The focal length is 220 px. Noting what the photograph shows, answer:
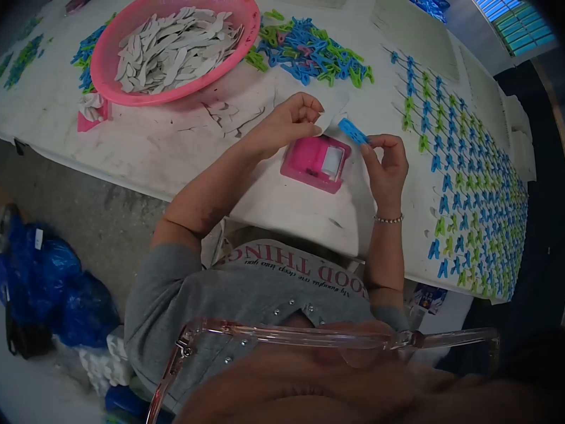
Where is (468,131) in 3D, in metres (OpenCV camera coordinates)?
(0.645, -0.283, 0.503)

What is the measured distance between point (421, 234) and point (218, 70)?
56.2 centimetres

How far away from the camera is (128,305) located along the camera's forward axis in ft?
0.584

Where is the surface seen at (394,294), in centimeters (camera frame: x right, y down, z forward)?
(21.1, 15.3, 34.8)

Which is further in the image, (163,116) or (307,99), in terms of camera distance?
(163,116)

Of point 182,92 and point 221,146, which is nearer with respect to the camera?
point 182,92

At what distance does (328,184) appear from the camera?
39.0cm

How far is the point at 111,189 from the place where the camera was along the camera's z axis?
3.487 feet

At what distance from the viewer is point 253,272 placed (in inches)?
10.25

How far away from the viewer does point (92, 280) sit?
105.0cm

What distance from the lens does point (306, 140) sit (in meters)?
0.375

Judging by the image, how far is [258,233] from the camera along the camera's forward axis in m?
0.565

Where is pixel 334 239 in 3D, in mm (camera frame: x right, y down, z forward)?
(104, 54, 422)

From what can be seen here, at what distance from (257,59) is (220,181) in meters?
0.294

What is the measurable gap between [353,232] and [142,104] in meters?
0.456

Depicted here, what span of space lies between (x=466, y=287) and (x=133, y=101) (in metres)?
0.983

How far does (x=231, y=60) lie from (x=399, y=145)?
0.297 meters

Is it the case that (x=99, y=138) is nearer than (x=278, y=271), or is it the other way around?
(x=278, y=271)

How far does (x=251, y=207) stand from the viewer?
0.399 m

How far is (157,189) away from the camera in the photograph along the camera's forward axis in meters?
0.374

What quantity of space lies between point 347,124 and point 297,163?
4.58 inches
